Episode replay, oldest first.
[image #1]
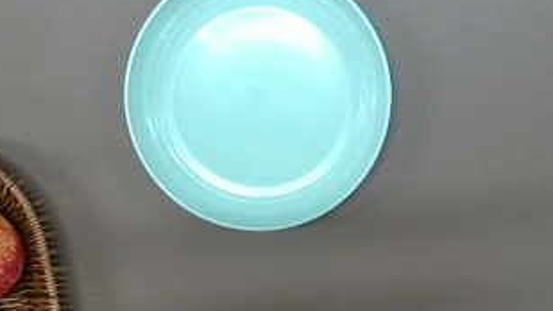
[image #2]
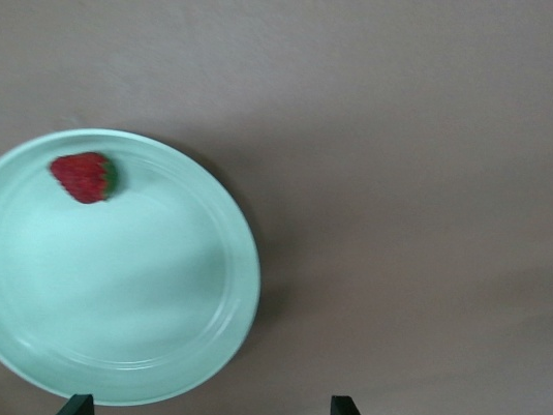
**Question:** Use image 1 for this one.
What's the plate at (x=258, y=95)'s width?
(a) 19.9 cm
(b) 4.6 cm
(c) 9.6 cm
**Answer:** a

